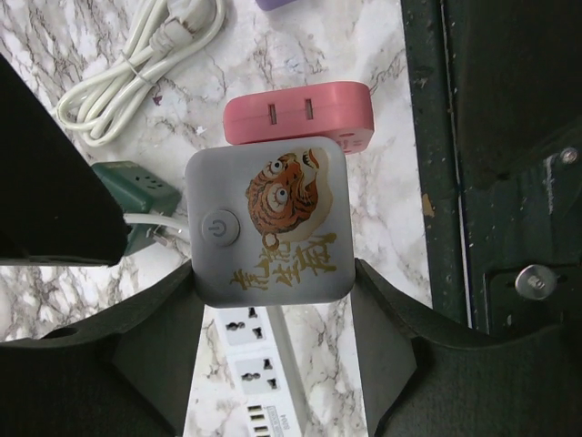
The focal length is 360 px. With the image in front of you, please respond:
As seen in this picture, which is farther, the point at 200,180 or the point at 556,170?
the point at 556,170

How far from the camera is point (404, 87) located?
277 millimetres

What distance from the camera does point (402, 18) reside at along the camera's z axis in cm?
27.0

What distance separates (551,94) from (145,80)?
0.298m

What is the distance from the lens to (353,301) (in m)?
0.139

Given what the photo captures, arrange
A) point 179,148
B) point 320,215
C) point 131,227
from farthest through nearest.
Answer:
point 179,148 > point 131,227 > point 320,215

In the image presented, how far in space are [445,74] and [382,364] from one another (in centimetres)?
25.5

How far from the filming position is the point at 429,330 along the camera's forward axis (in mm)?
77

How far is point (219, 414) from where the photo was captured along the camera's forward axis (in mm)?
364

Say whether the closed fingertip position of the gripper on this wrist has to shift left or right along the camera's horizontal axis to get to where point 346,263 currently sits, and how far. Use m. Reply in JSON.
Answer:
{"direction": "right", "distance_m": 0.024}

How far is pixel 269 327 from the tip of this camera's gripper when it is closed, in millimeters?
169

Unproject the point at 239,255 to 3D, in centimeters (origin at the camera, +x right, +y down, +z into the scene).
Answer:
(-1.8, 1.1, 12.1)

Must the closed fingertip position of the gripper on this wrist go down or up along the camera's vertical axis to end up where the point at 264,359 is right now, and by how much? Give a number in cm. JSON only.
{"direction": "down", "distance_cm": 10.0}

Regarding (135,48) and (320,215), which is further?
(135,48)

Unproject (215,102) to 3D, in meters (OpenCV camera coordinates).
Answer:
(-0.067, -0.102, 0.301)

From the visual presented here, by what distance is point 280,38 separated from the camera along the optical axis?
11.15 inches

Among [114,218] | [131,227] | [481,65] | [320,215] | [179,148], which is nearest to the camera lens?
[481,65]

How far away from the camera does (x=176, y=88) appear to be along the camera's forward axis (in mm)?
303

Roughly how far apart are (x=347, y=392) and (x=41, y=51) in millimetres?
419

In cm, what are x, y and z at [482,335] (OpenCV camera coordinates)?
(4.0, 2.4, 7.5)

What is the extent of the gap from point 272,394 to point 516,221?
0.829ft

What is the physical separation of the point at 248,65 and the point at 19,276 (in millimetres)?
318

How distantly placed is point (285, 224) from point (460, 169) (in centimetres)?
22.2

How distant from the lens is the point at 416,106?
0.925ft

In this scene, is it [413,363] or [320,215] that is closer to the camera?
[413,363]

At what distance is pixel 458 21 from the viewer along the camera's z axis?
10.42 inches

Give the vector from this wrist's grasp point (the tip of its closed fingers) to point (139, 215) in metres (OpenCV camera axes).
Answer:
(-0.108, -0.024, 0.114)
